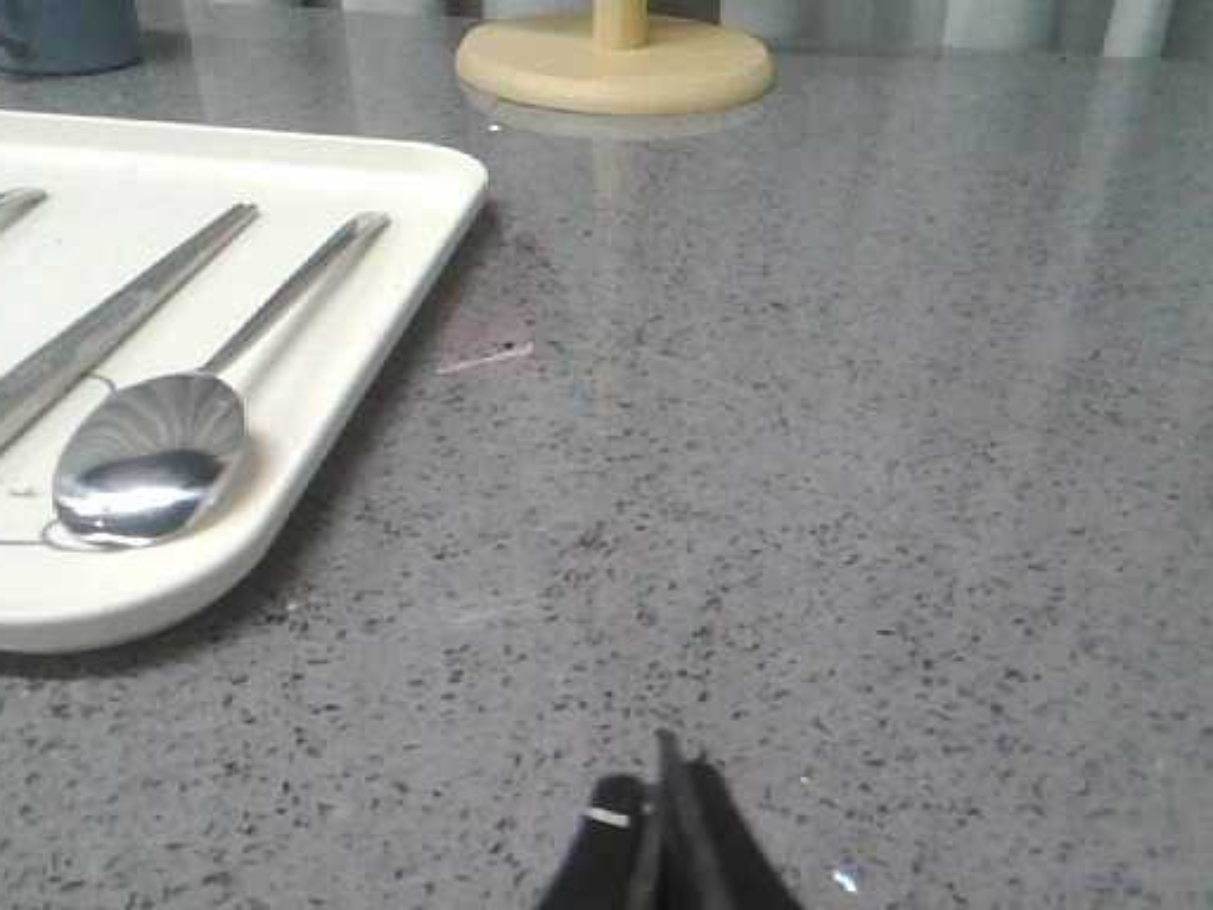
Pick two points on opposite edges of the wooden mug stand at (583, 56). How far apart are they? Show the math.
Real span ≈ 14.1 cm
Edges: (458, 56), (768, 56)
Apparent span = 768 - 458 = 310 px
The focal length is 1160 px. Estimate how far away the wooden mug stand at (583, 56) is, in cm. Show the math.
Distance from the camera = focal length × real span / apparent span = 1160 × 14.1 / 310 = 52.8 cm
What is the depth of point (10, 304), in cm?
31.9
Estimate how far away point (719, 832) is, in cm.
9.8
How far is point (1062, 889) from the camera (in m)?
0.173
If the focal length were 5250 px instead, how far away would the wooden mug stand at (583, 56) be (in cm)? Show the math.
Distance from the camera = focal length × real span / apparent span = 5250 × 14.1 / 310 = 238.8 cm
